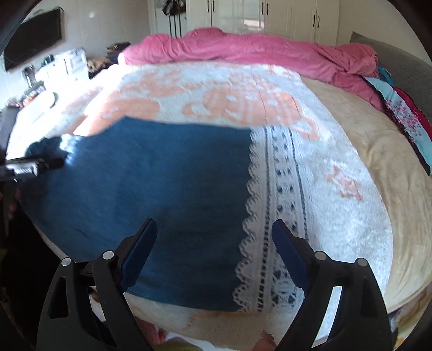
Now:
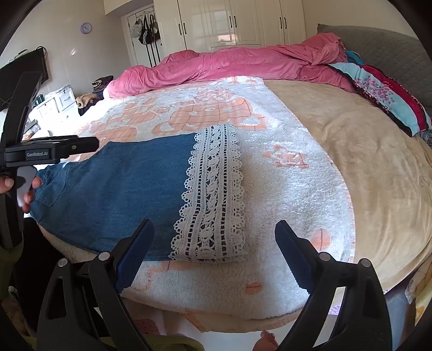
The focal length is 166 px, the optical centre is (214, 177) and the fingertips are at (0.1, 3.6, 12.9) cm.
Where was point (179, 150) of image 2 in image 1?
[229, 150]
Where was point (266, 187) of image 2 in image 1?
[335, 224]
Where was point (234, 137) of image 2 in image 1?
[300, 149]
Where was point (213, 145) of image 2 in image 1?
[278, 154]
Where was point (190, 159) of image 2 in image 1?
[250, 168]
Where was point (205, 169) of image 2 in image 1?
[274, 189]
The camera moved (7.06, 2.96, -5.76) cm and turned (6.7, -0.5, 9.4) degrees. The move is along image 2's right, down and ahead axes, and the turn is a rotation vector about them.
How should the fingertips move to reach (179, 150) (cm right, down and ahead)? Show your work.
Match in image 1: (229, 150)
Lens distortion: small
With the camera's turn undone = (229, 150) rotated by (-6.7, 0.5, -9.4) degrees = (227, 167)
Disparity in x = 227 − 179 = 48 px
Pixels from centre = 227 − 214 = 13 px
Depth = (focal length × move right − pixels from centre × move ahead) ÷ disparity = (166 × 7.06 − 13 × (-5.76)) ÷ 48 = (1171.96 − (-74.88)) ÷ 48 = 1246.84 ÷ 48 = 26.0 cm
Right of the camera ≈ -5.6 cm
Down from the camera ≈ -4.3 cm
From the fingertips = (right, down, depth) − fingertips = (-5.6, -4.3, 26.0) − (0.1, 3.6, 12.9) = (-5.7, -7.9, 13.1) cm
If I closed now, would that point be between the fingertips? no
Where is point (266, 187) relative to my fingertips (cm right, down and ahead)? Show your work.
Match in image 1: (335, 224)
Lens distortion: too large to triangulate
Estimated depth ≈ 18.3 cm
Right of the camera ≈ 6.0 cm
Down from the camera ≈ 1.2 cm
From the fingertips = (right, down, depth) − fingertips = (6.0, 1.2, 18.3) − (0.1, 3.6, 12.9) = (5.9, -2.4, 5.4) cm
If I closed now, would that point be between the fingertips? no
